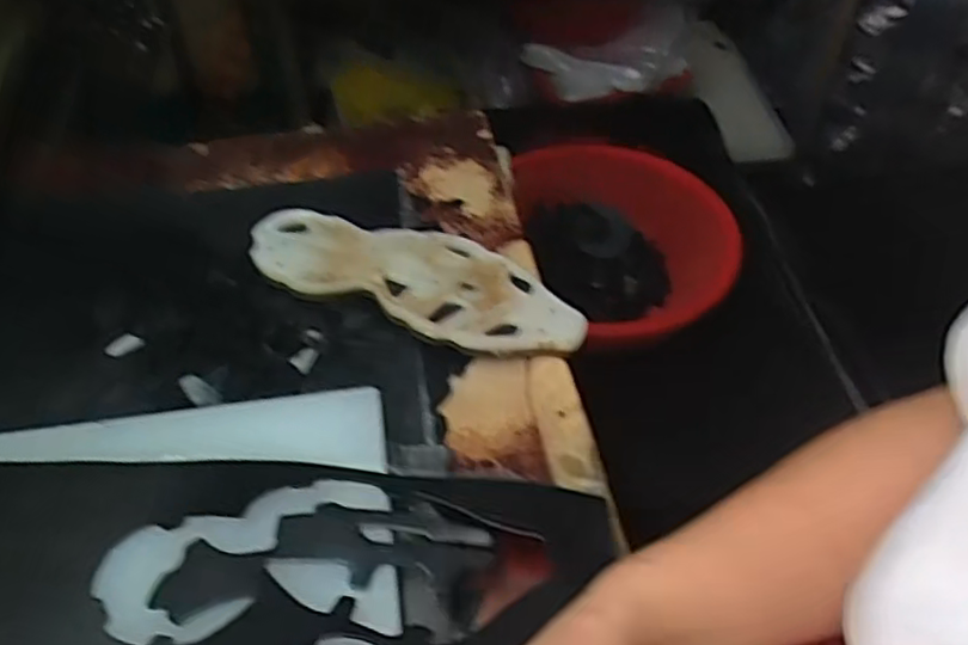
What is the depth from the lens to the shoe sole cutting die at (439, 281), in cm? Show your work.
Opposite edges: (258, 221), (585, 338)
Actual span across the view ≈ 28.6 cm
Apparent span = sqrt((585 - 258)^2 + (338 - 221)^2) = 347 px
Focal length ≈ 780 px
Distance = focal length * actual span / apparent span = 780 * 28.6 / 347 = 64.3 cm
